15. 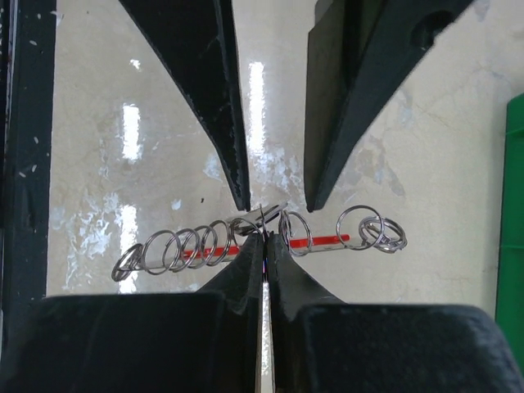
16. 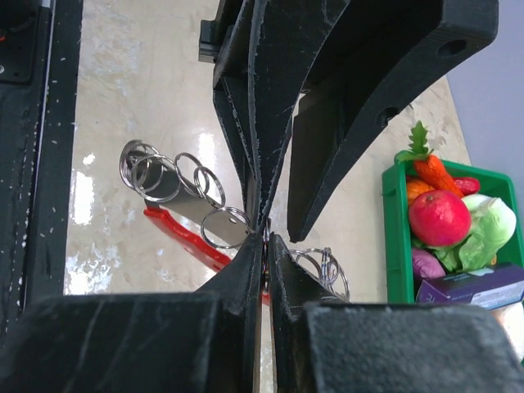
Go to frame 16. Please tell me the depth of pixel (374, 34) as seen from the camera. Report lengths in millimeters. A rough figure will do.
Roughly 110 mm from the viewpoint.
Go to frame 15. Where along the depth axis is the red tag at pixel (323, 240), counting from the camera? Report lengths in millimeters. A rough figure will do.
Around 316 mm.
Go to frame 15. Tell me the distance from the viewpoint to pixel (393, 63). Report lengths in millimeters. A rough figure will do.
About 72 mm from the camera.
